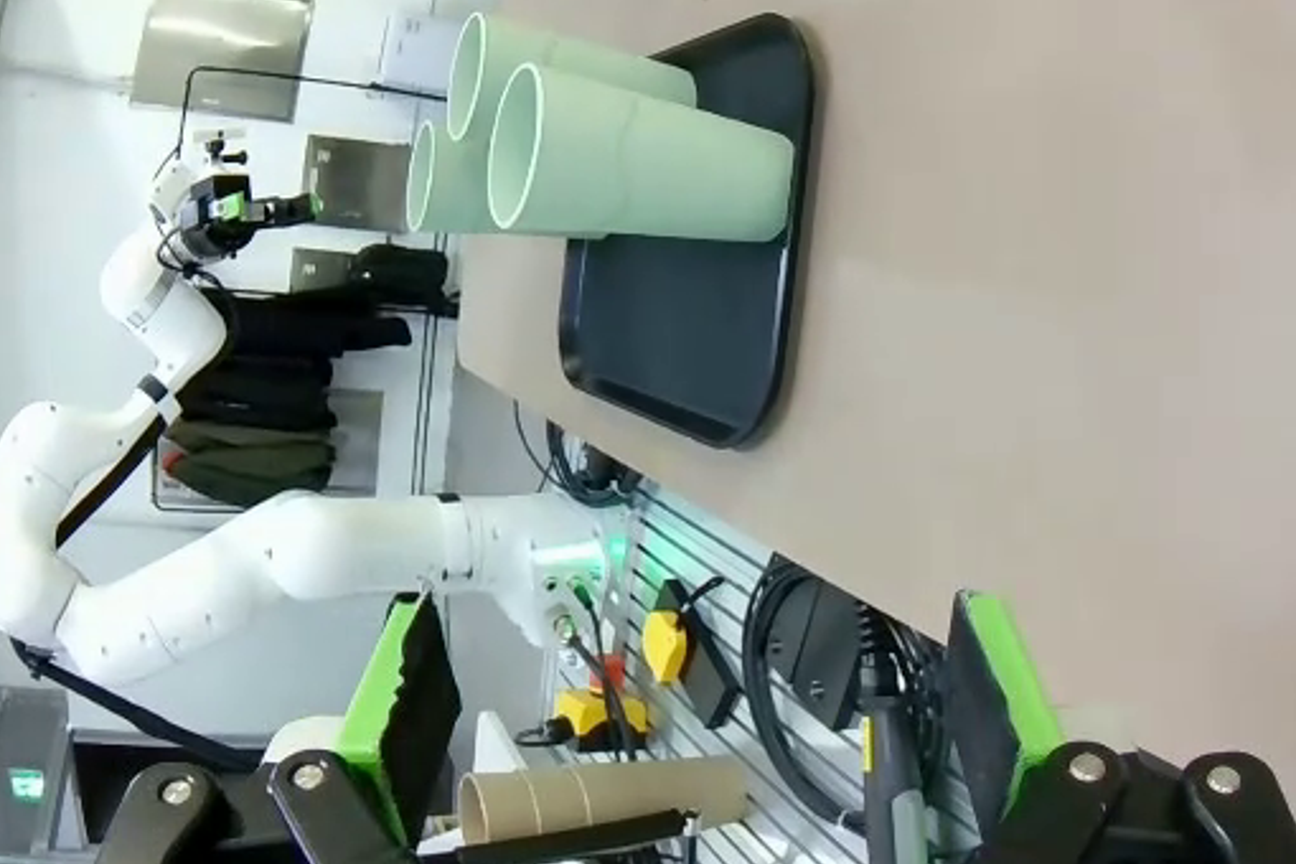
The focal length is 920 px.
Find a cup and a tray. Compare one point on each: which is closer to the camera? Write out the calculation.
Cup: at (595, 158), depth ≈ 44.2 cm
Tray: at (674, 324), depth ≈ 63.3 cm
Depths: 44.2 < 63.3
Closer: cup
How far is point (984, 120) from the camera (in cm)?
38.8
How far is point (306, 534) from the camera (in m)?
0.854
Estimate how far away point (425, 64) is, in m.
3.982
